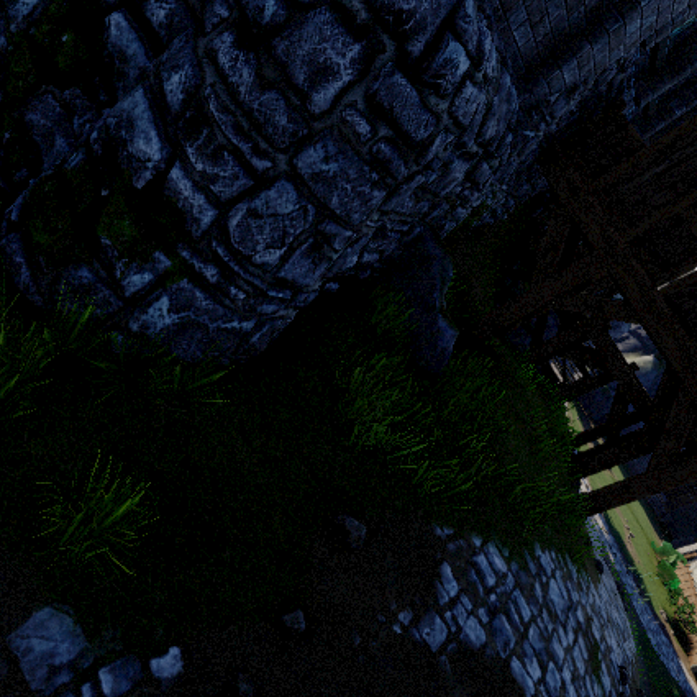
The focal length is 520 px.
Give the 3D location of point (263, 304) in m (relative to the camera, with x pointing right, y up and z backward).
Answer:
(-0.83, 0.40, -4.86)

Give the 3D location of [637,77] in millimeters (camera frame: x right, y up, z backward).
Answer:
(5816, 5524, -11963)

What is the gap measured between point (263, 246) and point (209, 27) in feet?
5.85

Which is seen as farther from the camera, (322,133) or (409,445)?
(409,445)

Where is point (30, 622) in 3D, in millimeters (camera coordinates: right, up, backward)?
(-2126, -1829, -3169)

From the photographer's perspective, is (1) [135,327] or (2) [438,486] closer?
(1) [135,327]

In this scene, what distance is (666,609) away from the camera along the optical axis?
96.0 ft

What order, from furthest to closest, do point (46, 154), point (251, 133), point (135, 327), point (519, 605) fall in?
point (519, 605) → point (46, 154) → point (135, 327) → point (251, 133)

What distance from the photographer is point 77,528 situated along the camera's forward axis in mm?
3606

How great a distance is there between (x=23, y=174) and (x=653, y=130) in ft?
49.3

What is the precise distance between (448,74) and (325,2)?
1084 mm

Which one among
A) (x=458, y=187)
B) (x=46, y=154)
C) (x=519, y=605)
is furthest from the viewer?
(x=458, y=187)

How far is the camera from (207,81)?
417cm

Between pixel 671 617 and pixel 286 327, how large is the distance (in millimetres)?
32220

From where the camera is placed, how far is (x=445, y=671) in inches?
201

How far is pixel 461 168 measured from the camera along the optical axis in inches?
261

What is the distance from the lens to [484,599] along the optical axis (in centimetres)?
598

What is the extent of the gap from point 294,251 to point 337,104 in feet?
3.98

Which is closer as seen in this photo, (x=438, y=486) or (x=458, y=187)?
(x=438, y=486)

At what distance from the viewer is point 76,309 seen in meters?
4.37

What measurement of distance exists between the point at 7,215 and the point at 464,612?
20.4 feet

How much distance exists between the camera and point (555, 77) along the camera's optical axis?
713 cm

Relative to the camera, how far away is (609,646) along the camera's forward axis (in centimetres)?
838
